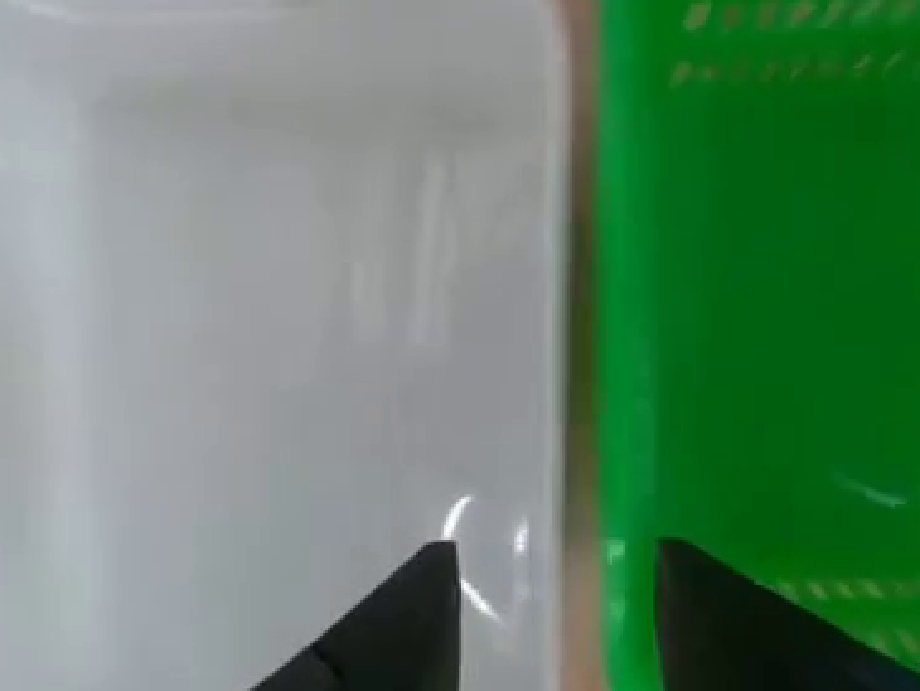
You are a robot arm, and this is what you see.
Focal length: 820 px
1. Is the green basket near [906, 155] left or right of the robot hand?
Right
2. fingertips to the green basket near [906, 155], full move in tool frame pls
9.8 cm to the right, 5.0 cm up, 12.7 cm forward
